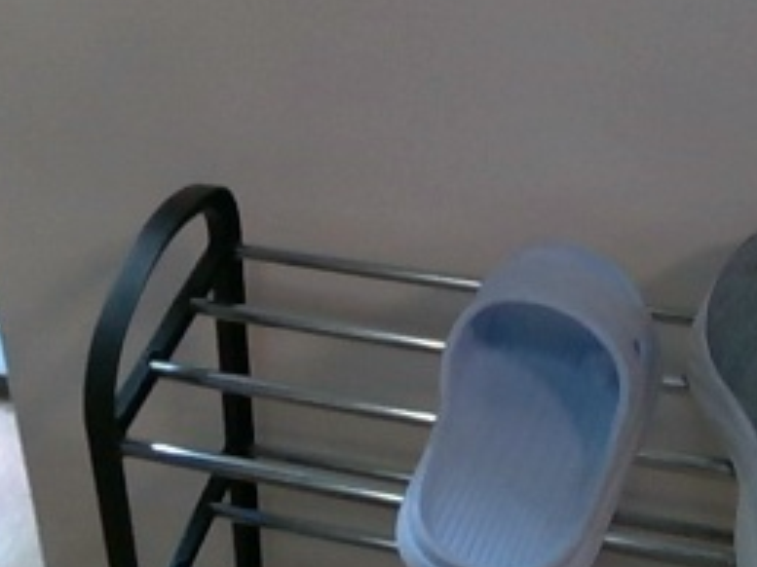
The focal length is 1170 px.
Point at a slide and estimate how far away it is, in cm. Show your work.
Position in the image: (527, 425)
Edges: (439, 403), (632, 461)
Apparent span = √((632 - 439)² + (461 - 403)²) = 202 px
Physical span ≈ 9.0 cm
Depth = focal length × physical span / apparent span = 1170 × 9.0 / 202 = 52.1 cm
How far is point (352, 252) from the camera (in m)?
0.716
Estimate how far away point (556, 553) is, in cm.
47.7
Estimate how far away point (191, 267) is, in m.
0.715
